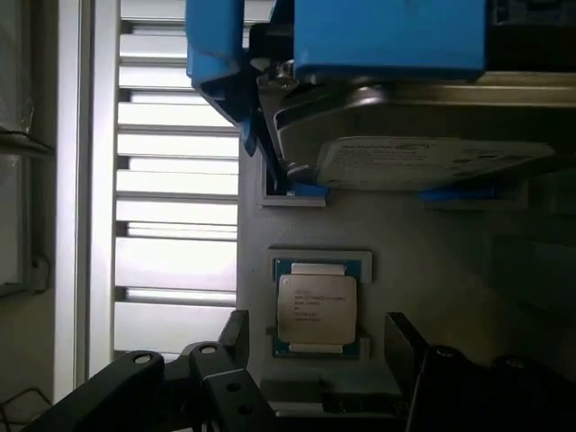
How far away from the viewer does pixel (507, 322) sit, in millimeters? 199
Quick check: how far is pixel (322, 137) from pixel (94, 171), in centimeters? 18.2
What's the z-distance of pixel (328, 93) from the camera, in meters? 0.062
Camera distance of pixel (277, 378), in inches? 8.0
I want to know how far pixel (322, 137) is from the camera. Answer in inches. 3.2
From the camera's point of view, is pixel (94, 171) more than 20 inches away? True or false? false
